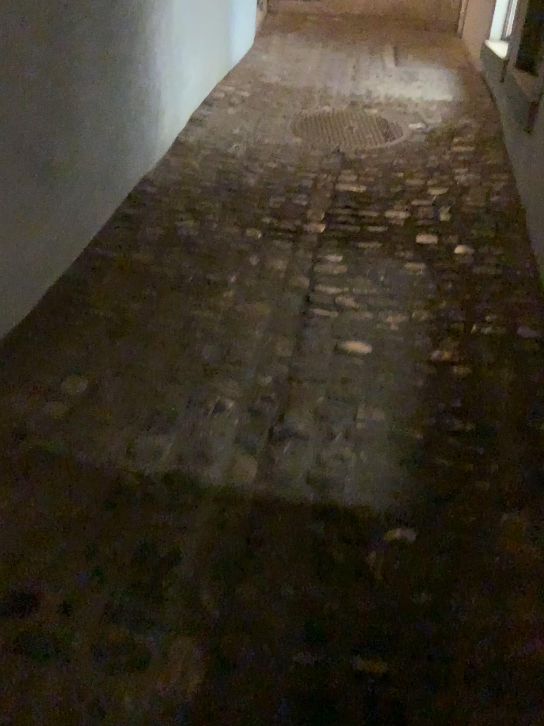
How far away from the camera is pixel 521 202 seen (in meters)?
2.89

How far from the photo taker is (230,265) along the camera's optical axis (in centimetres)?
248

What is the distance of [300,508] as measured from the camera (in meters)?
1.55

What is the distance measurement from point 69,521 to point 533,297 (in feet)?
5.52

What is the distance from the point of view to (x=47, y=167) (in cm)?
213

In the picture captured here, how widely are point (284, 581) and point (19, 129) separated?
1.47m

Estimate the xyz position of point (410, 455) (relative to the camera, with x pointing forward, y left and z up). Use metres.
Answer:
(1.68, -0.35, -0.23)

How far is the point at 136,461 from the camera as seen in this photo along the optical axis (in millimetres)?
1645

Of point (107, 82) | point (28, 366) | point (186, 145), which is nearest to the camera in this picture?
point (28, 366)

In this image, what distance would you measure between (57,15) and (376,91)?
320 cm

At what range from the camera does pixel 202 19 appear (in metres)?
4.14

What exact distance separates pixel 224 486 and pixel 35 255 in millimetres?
1035

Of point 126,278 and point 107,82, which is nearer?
point 126,278

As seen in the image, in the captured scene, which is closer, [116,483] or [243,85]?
[116,483]

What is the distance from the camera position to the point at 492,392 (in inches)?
73.3

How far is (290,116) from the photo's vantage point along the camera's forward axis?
419 cm

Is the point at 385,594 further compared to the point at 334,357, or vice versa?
the point at 334,357

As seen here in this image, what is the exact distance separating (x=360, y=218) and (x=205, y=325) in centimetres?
109

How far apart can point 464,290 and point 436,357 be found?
18.2 inches

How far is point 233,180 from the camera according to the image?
3193 millimetres

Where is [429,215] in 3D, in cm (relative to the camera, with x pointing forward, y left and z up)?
(293, -70, 66)

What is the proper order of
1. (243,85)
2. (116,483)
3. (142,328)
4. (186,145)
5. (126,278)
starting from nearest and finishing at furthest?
(116,483) → (142,328) → (126,278) → (186,145) → (243,85)

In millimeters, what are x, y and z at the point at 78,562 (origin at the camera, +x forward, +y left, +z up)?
(1399, 397, -410)
